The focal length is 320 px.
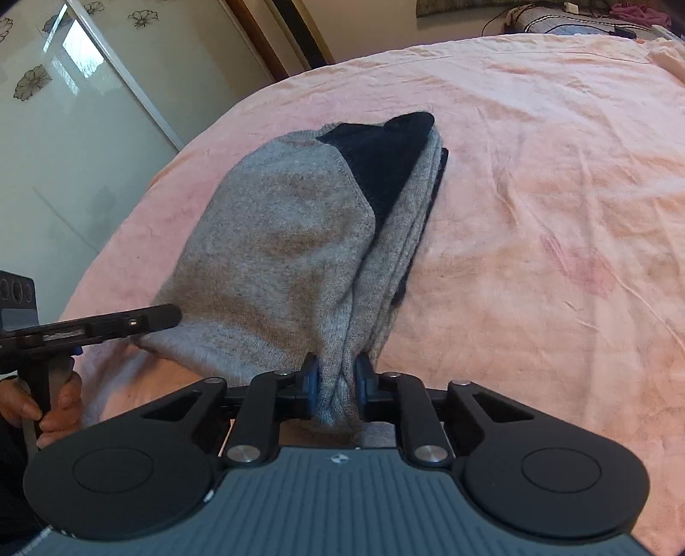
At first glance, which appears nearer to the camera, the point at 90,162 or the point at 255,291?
the point at 255,291

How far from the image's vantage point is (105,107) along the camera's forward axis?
25.68 inches

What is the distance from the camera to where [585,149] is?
177 mm

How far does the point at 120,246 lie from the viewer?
0.478m

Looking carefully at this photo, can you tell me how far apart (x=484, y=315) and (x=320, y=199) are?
116 millimetres

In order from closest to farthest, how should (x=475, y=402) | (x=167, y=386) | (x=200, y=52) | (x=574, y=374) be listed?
1. (x=475, y=402)
2. (x=574, y=374)
3. (x=167, y=386)
4. (x=200, y=52)

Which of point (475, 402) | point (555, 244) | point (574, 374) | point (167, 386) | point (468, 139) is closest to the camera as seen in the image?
point (475, 402)

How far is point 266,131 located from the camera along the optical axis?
475mm

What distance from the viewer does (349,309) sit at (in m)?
0.148

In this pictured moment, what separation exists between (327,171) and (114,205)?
2.807 ft

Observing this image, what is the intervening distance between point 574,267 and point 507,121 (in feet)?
0.584

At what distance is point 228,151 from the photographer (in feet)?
1.617

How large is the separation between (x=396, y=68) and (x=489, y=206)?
40.3 centimetres

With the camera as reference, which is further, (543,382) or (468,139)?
(468,139)

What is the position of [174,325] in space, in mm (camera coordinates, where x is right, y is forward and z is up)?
(-113, 199, -26)

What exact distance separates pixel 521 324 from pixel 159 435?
0.505 feet

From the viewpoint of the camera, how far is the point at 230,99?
1134 mm

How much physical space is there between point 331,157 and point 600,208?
18.8cm

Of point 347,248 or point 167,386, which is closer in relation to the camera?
point 347,248

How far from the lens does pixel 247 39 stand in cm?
115.1

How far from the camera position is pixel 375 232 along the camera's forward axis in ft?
0.538

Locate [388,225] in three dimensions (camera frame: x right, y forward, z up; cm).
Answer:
(2.7, 16.9, 3.3)

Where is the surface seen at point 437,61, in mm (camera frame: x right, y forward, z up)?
(159, 402, 363)
